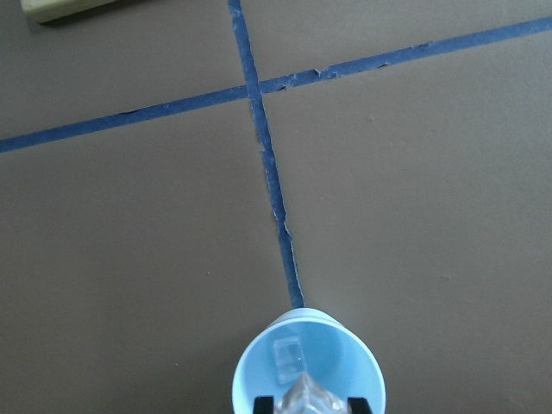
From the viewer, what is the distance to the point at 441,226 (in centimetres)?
28.6

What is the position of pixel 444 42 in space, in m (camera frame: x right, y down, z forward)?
(0.124, -0.120, 0.294)

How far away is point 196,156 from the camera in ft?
0.98

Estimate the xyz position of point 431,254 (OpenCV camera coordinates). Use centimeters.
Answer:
(11.1, 3.5, 28.6)

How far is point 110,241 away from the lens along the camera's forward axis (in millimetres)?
300

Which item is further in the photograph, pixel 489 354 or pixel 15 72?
pixel 15 72

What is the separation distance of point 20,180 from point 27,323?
0.356 ft

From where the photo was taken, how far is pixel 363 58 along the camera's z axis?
0.30 metres

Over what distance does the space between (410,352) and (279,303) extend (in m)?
0.10

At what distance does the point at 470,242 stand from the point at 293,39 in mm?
198

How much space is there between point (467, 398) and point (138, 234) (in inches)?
10.37

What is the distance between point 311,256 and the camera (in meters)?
0.29

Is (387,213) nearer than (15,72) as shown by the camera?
Yes

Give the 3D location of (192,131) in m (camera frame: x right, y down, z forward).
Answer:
(-0.064, -0.056, 0.301)

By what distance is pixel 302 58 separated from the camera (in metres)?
0.30

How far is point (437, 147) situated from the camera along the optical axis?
0.950 ft

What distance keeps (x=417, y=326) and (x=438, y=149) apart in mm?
128

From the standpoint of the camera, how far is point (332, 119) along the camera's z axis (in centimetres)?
29.5

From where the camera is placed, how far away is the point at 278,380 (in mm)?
271

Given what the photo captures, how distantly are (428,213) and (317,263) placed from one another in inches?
3.44

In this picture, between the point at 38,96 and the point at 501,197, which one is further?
the point at 38,96
